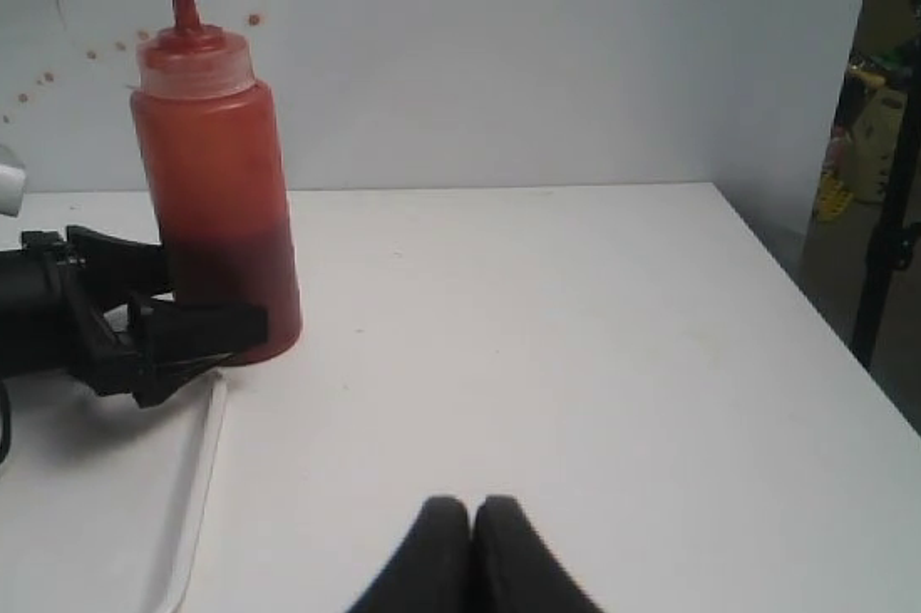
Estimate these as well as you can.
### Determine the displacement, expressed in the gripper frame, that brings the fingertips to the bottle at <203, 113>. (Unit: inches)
Shift 4.9 inches left, 1.9 inches up and 13.2 inches forward.

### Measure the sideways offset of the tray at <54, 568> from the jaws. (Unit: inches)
Roughly 6.6 inches left for the tray.

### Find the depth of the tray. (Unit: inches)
It's about 13.6 inches away.

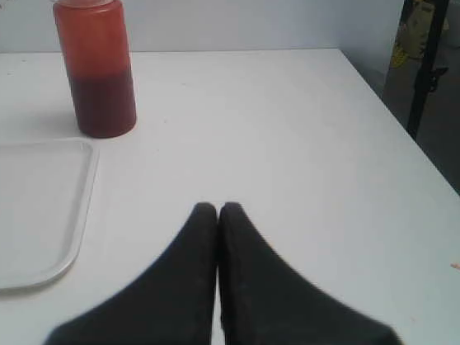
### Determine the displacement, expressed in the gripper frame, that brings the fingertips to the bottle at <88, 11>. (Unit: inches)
Shift 4.9 inches left, 2.0 inches up and 13.3 inches forward.

